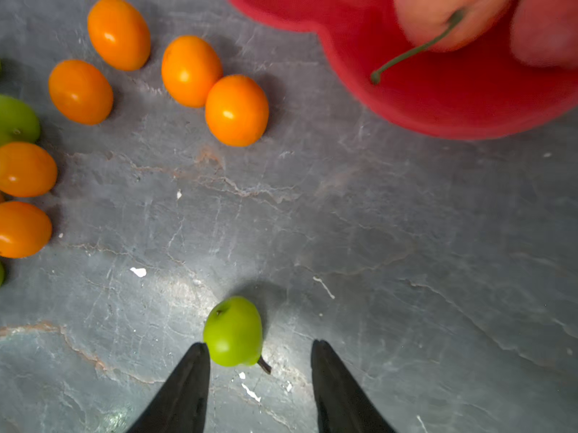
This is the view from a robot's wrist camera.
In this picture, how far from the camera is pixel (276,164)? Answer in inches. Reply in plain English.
The depth of pixel (276,164) is 5.6 in.

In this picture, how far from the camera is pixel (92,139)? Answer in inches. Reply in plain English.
The depth of pixel (92,139) is 5.8 in.

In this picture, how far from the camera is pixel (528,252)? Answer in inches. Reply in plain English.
The depth of pixel (528,252) is 5.3 in.

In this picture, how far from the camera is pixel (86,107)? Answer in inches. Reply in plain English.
The depth of pixel (86,107) is 4.9 in.

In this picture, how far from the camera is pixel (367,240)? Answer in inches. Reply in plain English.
The depth of pixel (367,240) is 5.5 in.

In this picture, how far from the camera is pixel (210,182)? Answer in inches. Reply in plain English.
The depth of pixel (210,182) is 5.7 in.

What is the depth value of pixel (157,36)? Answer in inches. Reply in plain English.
The z-distance from the camera to pixel (157,36) is 5.7 in.

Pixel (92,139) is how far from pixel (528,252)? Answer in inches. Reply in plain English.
The estimated distance from pixel (92,139) to pixel (528,252) is 10.1 in.

